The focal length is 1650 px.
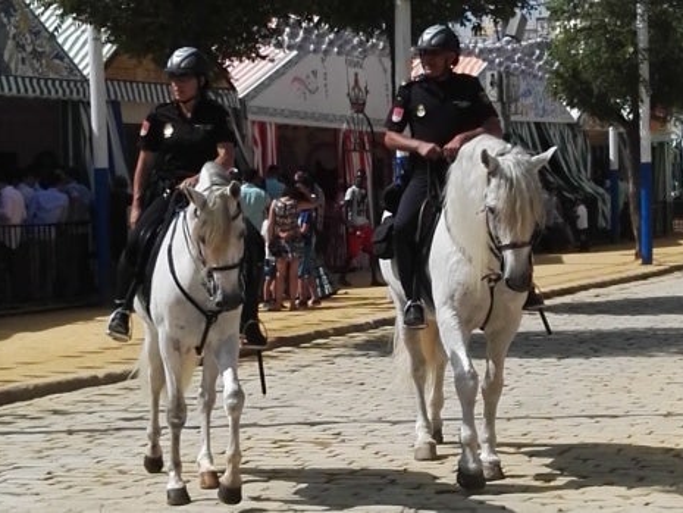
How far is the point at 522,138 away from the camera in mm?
38064

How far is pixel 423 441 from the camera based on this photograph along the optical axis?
10036mm

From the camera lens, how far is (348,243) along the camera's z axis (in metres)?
28.0

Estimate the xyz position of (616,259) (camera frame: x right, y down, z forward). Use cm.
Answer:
(565, 6, 3403)

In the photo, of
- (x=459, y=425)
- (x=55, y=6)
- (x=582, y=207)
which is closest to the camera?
(x=459, y=425)

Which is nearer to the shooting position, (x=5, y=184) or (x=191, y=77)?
(x=191, y=77)

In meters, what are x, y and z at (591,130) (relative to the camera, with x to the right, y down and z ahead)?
(6.45, -3.27, 42.77)

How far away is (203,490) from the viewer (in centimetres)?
910

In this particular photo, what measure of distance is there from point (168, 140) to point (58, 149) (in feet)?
54.4

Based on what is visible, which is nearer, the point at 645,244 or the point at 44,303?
the point at 44,303

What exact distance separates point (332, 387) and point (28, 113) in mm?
13375

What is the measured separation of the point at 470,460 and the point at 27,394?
6.52 meters

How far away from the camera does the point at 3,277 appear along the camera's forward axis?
2275 cm

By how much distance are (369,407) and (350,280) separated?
16.0m

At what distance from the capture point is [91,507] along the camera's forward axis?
8.80 m

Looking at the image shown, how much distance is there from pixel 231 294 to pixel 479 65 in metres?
27.7

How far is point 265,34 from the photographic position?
2072 cm

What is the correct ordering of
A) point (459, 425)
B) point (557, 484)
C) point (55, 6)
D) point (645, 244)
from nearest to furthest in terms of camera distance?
point (557, 484) → point (459, 425) → point (55, 6) → point (645, 244)

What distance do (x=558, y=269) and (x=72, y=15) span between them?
13.4 metres

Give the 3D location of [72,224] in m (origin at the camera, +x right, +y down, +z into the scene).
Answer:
(-3.92, -0.47, 23.97)

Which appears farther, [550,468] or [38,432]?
[38,432]

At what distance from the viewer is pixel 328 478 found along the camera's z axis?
31.1 ft

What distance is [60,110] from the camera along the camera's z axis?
25.6m
